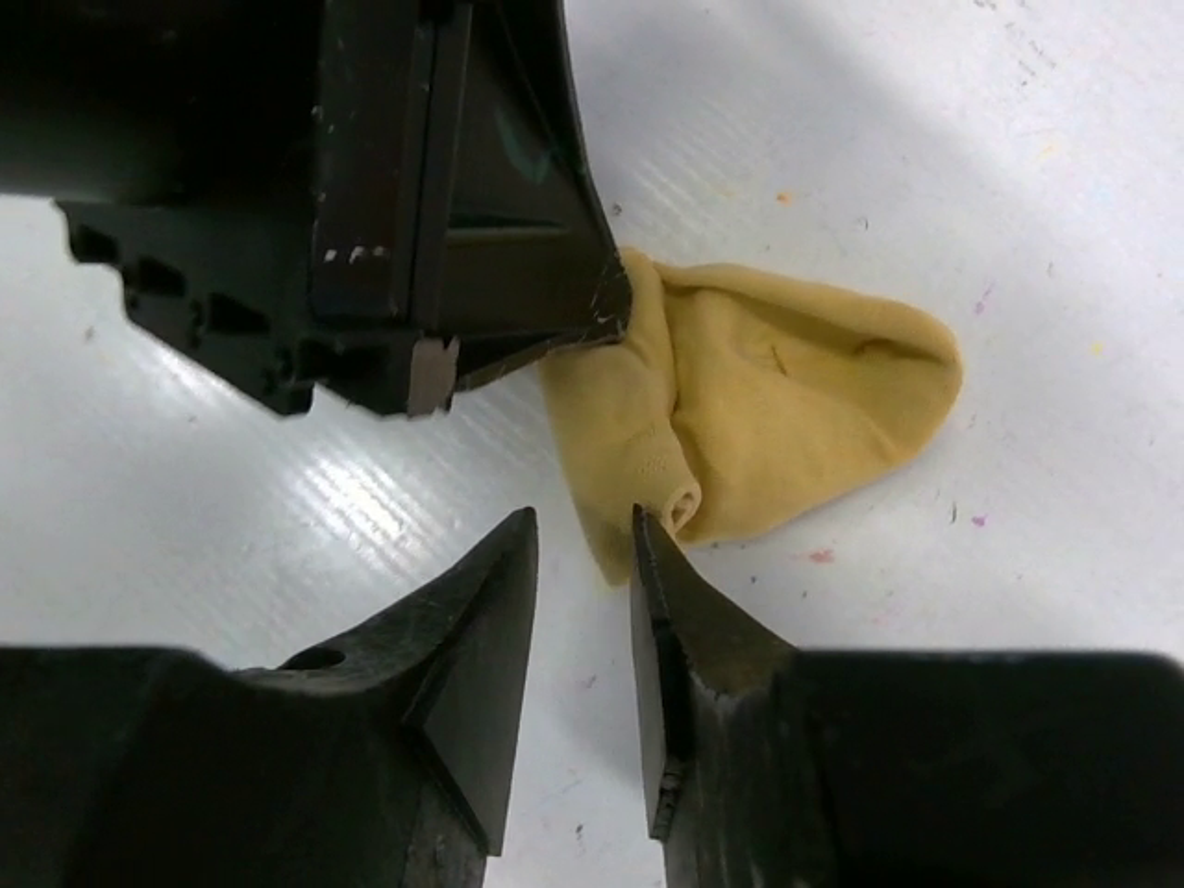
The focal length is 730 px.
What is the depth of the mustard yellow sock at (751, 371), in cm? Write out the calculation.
True size ≈ 9.1 cm
Edge pixels: (557, 439), (922, 313)
Apparent size = √((922 - 557)² + (439 - 313)²) = 386 px
Distance = focal length · true size / apparent size = 730 · 9.1 / 386 = 17.2 cm
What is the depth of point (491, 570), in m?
0.108
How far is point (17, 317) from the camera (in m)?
0.191
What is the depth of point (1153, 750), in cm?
3.1
